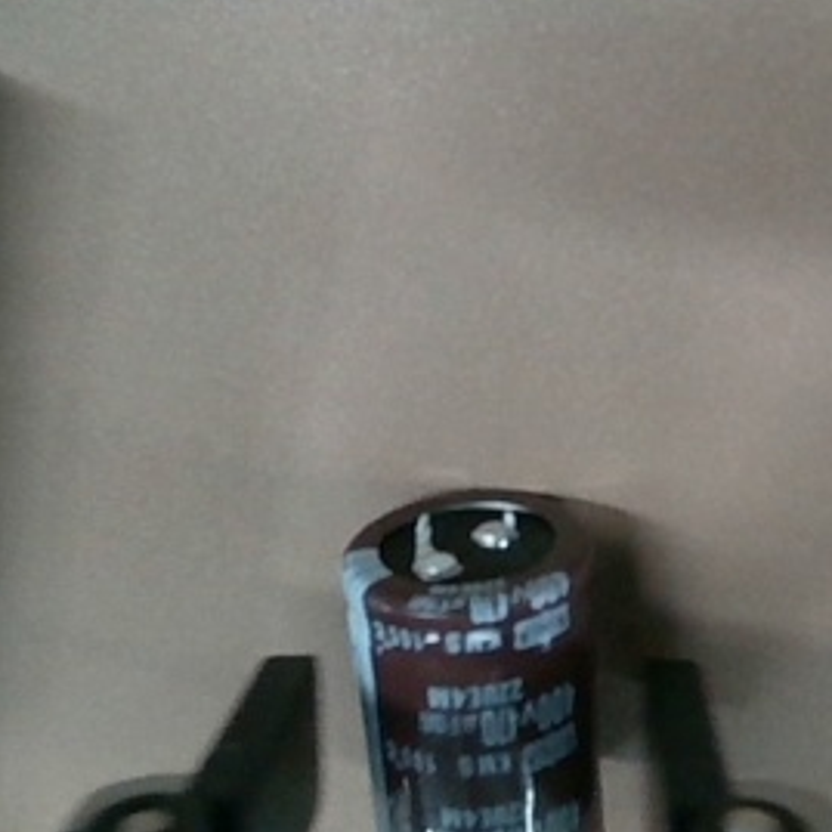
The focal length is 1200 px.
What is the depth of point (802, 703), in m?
0.156
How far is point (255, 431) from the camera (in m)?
0.164
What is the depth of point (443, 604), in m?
0.134
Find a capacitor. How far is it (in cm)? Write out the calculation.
Location: (468, 579)
Edges: (367, 716), (596, 708)
Size in the image = sqrt((596 - 367)**2 + (716 - 708)**2) = 229 px
Actual size ~ 2.7 cm
Depth = focal length * actual size / size in the image = 1200 * 2.7 / 229 = 14.1 cm
